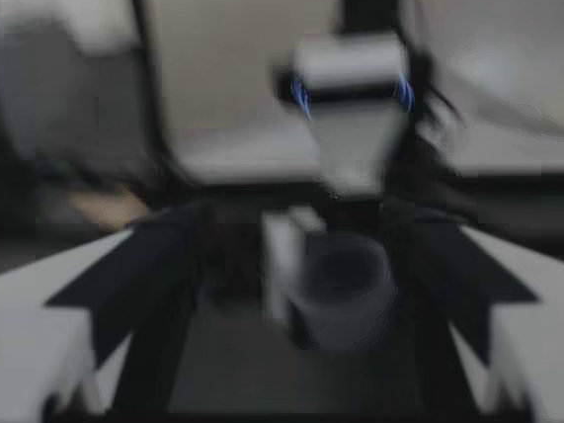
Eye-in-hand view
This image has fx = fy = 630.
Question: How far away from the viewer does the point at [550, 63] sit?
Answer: 85.3 centimetres

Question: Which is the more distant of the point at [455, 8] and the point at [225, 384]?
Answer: The point at [455, 8]

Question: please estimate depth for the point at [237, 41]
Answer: 87.4 centimetres

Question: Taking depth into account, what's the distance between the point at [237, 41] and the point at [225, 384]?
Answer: 51.4 centimetres

